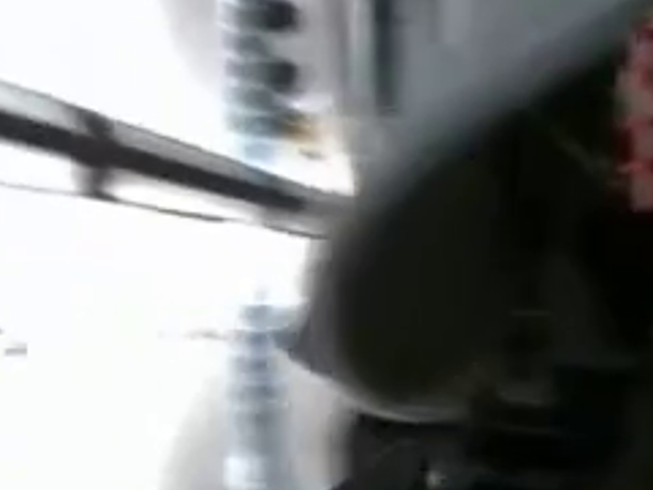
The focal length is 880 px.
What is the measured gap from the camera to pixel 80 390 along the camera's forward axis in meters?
3.304

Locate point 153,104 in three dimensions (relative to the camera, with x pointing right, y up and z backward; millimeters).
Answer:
(-701, 577, -3908)

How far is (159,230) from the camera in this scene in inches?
150.63

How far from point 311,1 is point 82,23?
71.55 inches

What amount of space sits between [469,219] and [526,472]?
82mm

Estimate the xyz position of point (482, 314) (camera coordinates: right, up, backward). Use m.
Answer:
(0.049, -0.022, -0.270)

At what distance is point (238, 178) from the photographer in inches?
113.33

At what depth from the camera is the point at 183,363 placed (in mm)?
3987

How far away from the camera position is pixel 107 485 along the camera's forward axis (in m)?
3.435

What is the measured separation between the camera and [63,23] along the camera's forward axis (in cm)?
338.6

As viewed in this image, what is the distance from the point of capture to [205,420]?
163.59 inches

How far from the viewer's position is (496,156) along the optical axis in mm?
260

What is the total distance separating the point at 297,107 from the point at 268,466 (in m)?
1.943

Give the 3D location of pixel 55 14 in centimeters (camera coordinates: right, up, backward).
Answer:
(-92.5, 79.6, -334.0)

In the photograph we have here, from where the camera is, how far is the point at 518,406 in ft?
0.898

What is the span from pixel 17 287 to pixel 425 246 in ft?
9.662
